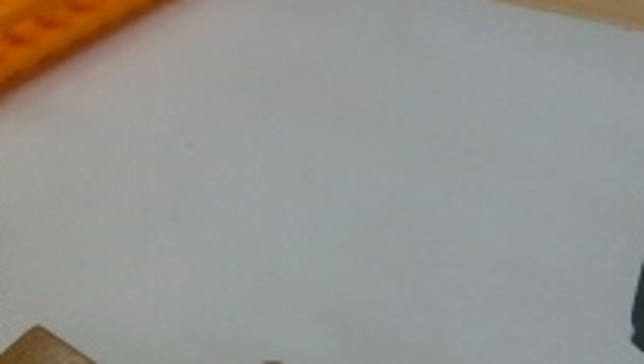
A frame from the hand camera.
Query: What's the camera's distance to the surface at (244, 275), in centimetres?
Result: 25.7 centimeters
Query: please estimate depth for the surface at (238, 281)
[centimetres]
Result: 25.5 centimeters
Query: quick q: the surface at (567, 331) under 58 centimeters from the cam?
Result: Yes
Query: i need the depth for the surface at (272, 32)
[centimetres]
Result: 39.5 centimeters
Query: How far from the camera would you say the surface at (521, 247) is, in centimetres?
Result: 26.9 centimeters
